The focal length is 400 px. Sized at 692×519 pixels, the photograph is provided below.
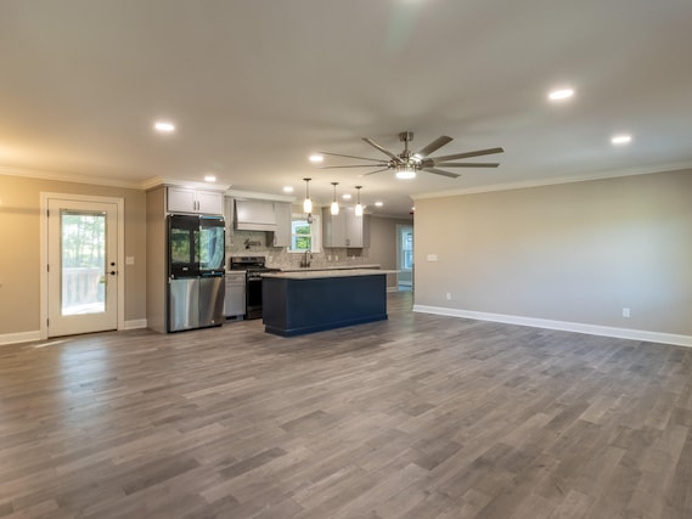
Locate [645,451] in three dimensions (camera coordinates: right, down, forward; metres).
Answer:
(1.91, 1.23, 2.65)

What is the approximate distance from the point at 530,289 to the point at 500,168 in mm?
2307

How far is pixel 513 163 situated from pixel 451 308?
3.31m

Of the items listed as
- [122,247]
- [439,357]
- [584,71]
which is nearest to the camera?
[584,71]

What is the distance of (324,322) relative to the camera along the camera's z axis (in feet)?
20.7

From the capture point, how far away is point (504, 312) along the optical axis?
7124 millimetres

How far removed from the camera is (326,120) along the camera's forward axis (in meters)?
3.50

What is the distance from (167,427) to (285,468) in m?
1.07

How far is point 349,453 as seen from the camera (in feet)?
8.35

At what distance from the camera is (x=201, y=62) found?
2417mm

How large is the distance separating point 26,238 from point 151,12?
5.02m

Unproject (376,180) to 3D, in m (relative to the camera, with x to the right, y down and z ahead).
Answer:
(0.48, -1.26, 6.46)

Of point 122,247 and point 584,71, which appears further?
point 122,247

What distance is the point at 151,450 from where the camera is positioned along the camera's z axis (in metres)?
2.53

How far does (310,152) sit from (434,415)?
9.88 ft

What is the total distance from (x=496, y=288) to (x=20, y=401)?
22.0 feet

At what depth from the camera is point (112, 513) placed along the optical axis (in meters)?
1.91

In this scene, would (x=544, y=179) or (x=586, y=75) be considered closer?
(x=586, y=75)

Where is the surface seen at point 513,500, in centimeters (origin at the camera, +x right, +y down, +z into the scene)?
(86, 124, 211)

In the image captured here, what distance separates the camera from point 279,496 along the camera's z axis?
2.09m

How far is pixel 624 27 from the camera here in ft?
6.95

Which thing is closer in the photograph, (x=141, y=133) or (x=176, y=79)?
(x=176, y=79)

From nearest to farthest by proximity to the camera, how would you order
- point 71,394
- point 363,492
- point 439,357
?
point 363,492, point 71,394, point 439,357
